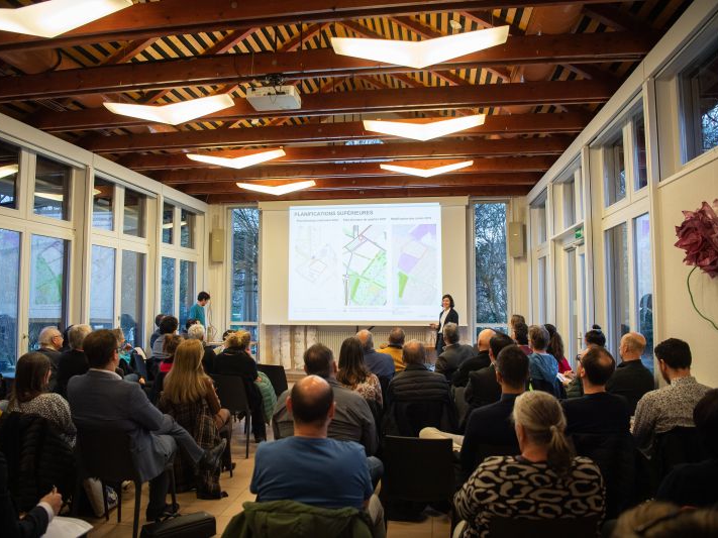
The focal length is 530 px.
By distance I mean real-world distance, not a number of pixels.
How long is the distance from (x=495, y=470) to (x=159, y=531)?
140cm

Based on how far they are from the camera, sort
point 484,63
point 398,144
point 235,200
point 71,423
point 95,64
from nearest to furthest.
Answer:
point 71,423
point 484,63
point 95,64
point 398,144
point 235,200

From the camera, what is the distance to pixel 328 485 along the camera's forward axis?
1.74m

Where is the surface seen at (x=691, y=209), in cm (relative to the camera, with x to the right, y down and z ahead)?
(232, -42, 378)

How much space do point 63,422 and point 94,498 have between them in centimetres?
86

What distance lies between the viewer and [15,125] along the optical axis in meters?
5.69

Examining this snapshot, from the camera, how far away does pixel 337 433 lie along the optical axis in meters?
2.81

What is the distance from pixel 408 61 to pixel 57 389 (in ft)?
11.4

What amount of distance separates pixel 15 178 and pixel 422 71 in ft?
15.6

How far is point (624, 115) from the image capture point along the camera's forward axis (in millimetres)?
5154

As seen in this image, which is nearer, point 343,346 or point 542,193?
point 343,346

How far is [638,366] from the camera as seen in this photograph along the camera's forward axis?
3.56 meters

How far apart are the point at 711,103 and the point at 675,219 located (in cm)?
83

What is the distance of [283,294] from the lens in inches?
385

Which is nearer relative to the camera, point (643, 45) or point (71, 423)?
point (71, 423)

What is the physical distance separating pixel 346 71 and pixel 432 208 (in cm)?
506

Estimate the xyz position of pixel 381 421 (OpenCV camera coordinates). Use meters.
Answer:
(0.16, 1.09, 3.81)

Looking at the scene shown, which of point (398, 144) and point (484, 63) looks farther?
point (398, 144)

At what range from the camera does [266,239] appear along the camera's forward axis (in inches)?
389

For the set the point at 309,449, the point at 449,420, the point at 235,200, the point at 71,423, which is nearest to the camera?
the point at 309,449

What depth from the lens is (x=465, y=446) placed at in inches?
101

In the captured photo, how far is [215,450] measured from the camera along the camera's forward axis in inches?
143

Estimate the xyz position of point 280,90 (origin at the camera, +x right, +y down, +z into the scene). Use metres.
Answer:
(-0.71, -1.61, 4.74)
